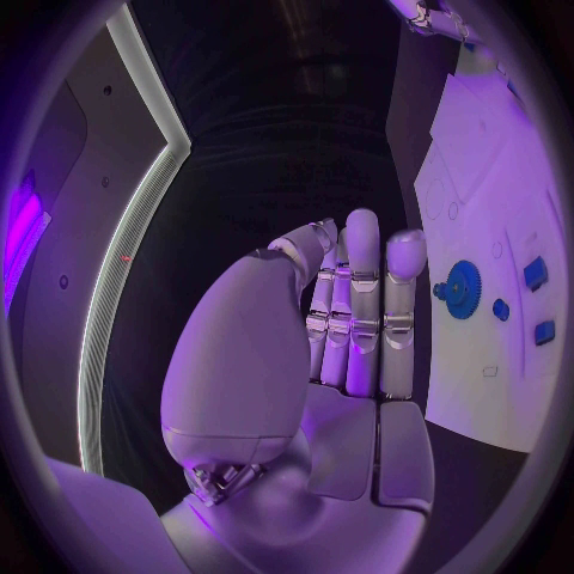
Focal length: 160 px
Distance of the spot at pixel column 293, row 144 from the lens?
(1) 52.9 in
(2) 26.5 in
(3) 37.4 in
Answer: 3
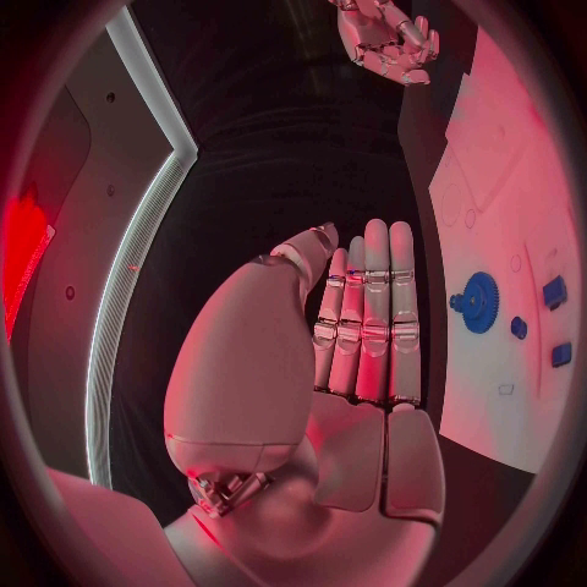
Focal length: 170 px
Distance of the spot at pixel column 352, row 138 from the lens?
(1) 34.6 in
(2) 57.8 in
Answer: 1
